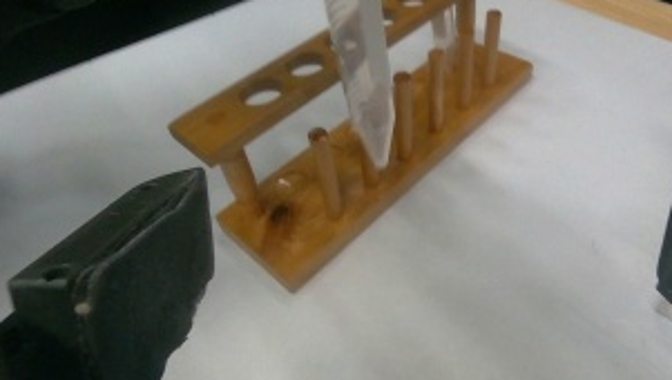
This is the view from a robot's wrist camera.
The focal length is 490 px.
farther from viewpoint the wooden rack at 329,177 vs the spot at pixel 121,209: The wooden rack at 329,177
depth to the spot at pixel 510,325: 23.0 cm
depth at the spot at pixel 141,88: 43.0 cm
